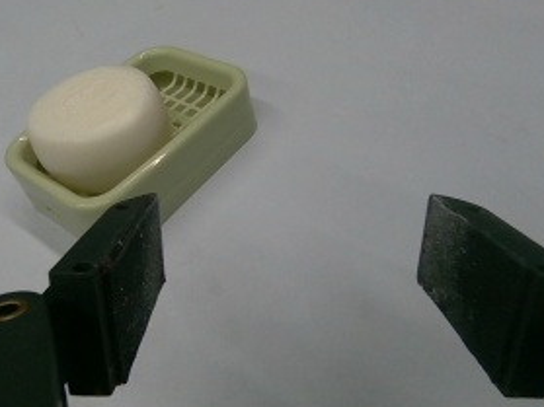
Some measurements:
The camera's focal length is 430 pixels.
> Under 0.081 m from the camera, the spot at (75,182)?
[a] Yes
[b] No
[b] No
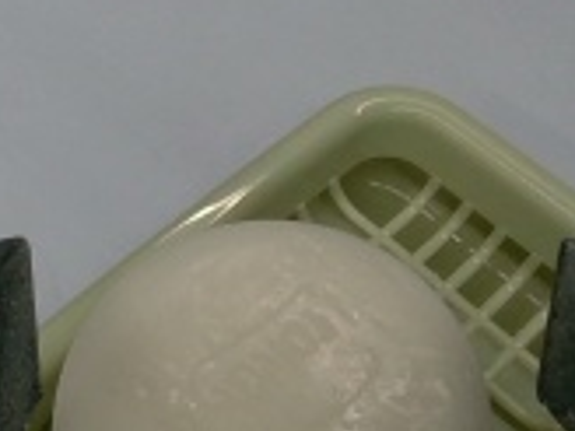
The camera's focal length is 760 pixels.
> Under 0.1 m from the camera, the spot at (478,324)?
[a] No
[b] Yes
[a] No
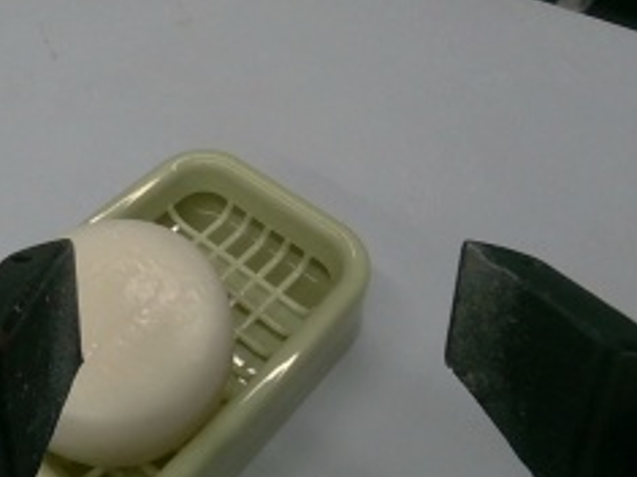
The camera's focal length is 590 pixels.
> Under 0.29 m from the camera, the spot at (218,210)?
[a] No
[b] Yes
[b] Yes
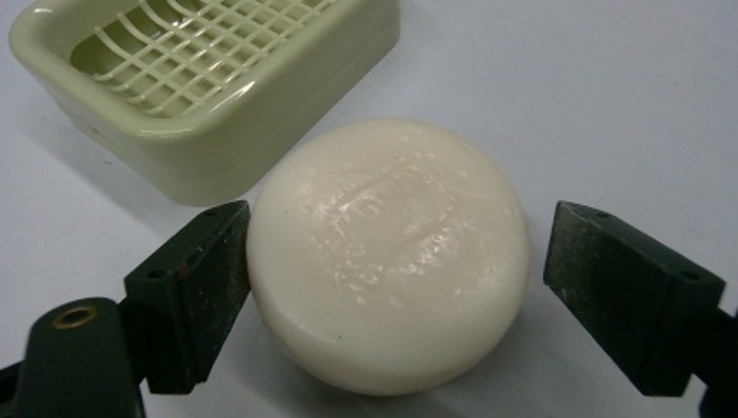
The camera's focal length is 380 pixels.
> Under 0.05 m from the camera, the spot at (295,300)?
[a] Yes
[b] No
[b] No
